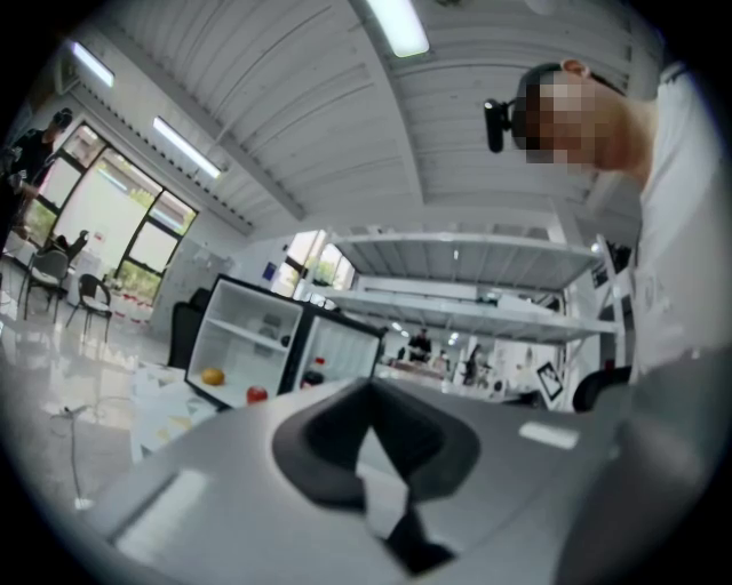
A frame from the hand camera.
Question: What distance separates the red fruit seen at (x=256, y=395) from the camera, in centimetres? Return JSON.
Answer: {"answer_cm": 48.4}

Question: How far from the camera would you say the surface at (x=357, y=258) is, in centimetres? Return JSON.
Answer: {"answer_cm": 150.4}

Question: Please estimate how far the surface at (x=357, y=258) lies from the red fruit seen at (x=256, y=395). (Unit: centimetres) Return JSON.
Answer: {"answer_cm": 124.9}

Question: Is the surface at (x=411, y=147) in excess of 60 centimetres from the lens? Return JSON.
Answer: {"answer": true}

